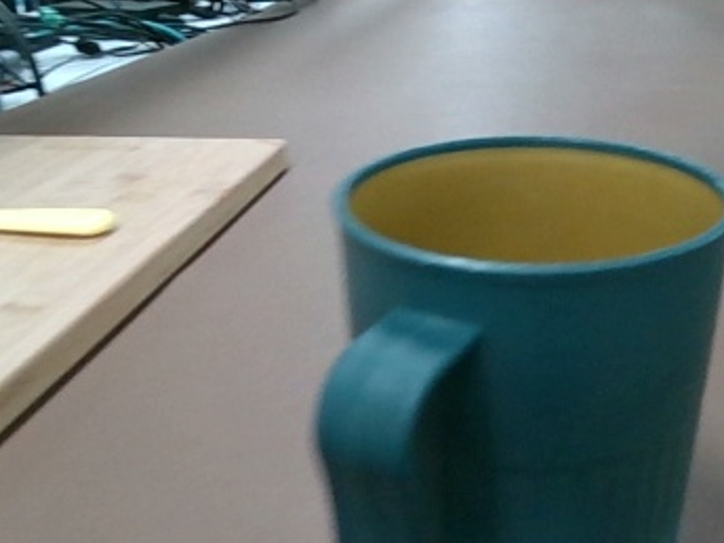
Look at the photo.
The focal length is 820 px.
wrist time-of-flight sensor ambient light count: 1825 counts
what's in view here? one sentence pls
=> A teal mug with a yellow interior sits on a brownish-grey surface near a wooden board holding a yellow-handled item, with a tangle of cables in the background.
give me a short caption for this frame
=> Teal mug beside a wooden board
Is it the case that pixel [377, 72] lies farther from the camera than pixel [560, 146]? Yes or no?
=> Yes.
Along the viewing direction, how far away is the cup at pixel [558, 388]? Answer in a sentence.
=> The range from the camera to the cup at pixel [558, 388] is 142 mm.
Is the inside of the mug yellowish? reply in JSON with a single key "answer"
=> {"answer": "yes"}
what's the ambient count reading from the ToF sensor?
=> 1825 counts
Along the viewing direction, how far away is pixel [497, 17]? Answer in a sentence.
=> Pixel [497, 17] lies at roughly 1098 mm from the camera.
